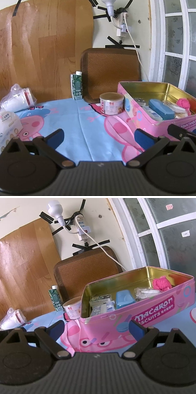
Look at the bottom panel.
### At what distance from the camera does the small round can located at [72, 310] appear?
369 millimetres.

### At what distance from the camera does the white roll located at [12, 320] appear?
457 millimetres.

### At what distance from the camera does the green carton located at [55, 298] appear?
546 millimetres.

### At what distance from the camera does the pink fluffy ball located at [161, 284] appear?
307 millimetres.

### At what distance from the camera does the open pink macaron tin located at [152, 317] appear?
215 millimetres.

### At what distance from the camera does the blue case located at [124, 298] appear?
293 millimetres.

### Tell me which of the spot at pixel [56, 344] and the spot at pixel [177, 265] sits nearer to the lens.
The spot at pixel [56, 344].

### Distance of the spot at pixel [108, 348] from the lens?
209 millimetres.

